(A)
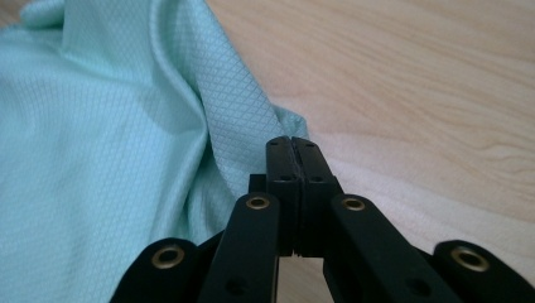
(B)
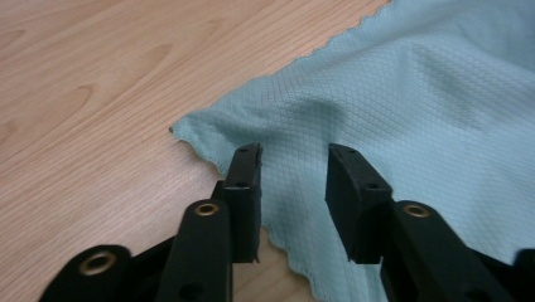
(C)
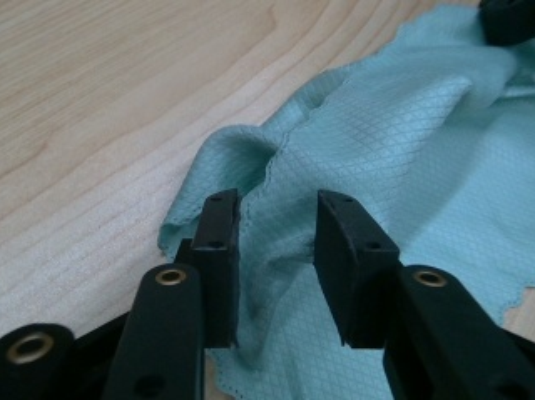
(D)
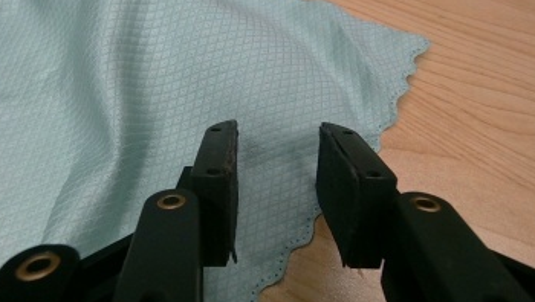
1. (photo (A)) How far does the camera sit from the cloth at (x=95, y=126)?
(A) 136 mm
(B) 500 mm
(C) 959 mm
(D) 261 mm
A
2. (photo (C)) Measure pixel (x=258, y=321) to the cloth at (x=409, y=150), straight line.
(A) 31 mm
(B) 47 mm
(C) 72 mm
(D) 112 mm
C
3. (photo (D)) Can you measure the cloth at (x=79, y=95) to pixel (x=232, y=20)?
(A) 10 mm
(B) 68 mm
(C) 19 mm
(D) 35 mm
B
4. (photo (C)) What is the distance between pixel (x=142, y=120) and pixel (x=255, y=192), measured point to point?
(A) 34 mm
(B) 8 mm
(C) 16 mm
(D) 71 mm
D
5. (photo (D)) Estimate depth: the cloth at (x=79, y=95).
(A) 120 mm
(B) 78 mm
A
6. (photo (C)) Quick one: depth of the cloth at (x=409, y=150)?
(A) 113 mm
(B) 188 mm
A
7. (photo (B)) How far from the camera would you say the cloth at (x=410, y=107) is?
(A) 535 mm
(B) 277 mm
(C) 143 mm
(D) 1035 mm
C
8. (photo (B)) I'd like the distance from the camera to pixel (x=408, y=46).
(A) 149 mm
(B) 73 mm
A
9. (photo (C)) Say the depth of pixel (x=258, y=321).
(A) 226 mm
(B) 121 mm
B
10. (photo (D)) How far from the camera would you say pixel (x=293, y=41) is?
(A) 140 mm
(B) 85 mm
A
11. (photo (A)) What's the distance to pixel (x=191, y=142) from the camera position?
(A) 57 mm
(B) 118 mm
B
